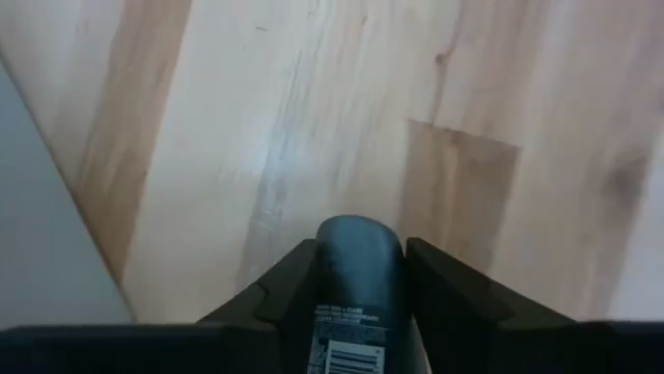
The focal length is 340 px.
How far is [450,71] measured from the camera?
107 millimetres

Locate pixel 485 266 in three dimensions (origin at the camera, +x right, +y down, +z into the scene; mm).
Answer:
(49, 25, 108)

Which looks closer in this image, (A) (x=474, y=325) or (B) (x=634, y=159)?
(A) (x=474, y=325)

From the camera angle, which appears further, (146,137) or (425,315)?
(146,137)

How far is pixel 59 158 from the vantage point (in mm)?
116

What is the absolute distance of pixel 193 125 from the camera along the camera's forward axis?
112 mm

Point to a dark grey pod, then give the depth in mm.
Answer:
(357, 275), 91 mm

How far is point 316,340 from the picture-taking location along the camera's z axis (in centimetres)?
8.6

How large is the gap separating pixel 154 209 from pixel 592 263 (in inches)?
5.70

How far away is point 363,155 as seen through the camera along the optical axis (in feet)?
0.358

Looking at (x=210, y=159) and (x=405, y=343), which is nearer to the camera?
(x=405, y=343)

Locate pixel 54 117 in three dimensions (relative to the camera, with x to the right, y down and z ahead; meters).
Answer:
(-0.097, -0.025, 0.115)

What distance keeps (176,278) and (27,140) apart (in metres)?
0.072

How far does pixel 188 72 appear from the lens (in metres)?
0.112

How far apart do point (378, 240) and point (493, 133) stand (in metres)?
0.051

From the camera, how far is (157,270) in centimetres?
11.3

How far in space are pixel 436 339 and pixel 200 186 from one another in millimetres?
85

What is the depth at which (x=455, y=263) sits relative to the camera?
0.085 m
